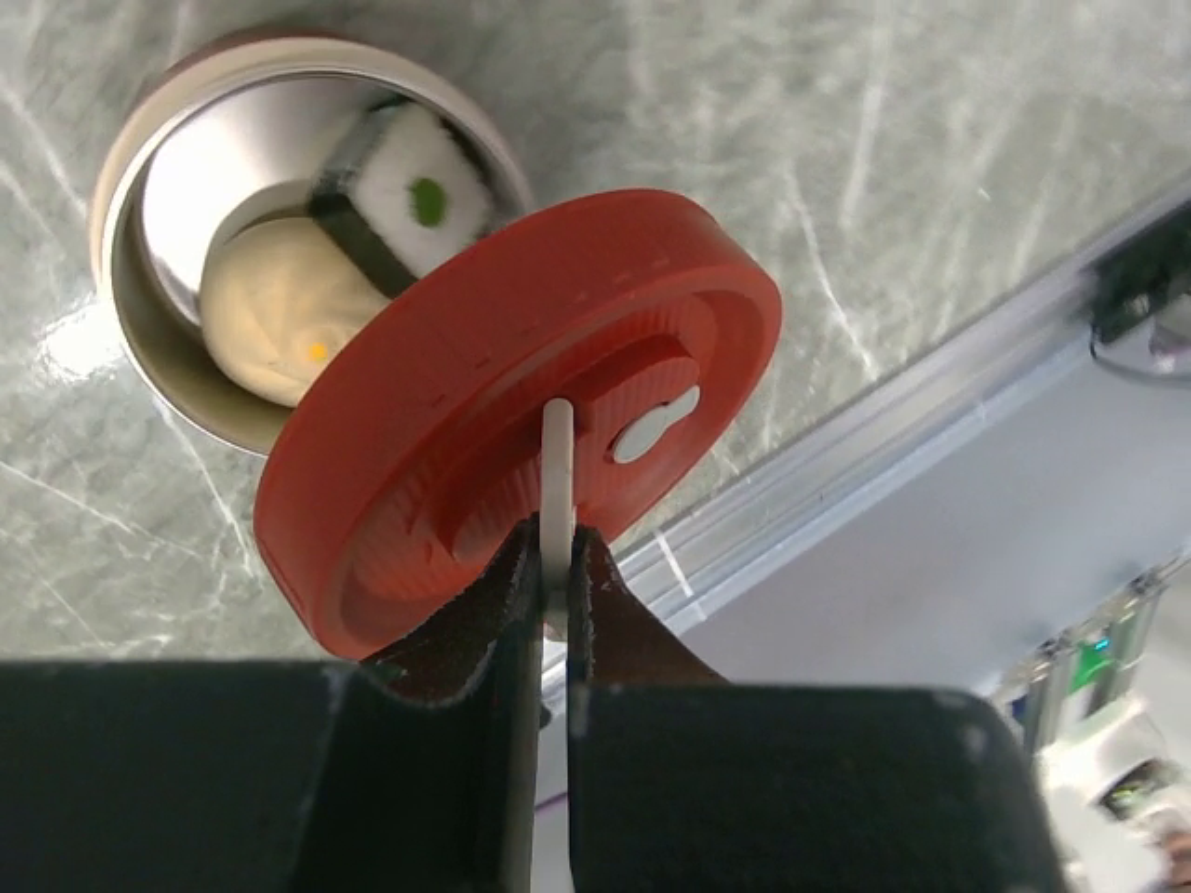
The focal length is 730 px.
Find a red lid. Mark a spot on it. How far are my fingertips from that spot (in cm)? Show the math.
Where the fingertips would meet: at (564, 537), depth: about 14.9 cm
Red lid: at (615, 302), depth: about 10.7 cm
Ahead = object depth - fingertip depth = 10.7 - 14.9 = -4.2 cm
Right of the fingertips: about 0.9 cm
Down from the fingertips: about -4.0 cm
Distance = sqrt(ahead^2 + right^2 + down^2) = sqrt((-4.2)^2 + 0.9^2 + (-4.0)^2) = 5.9 cm
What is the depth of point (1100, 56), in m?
0.330
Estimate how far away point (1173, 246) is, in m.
0.427
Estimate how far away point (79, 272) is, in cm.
21.3
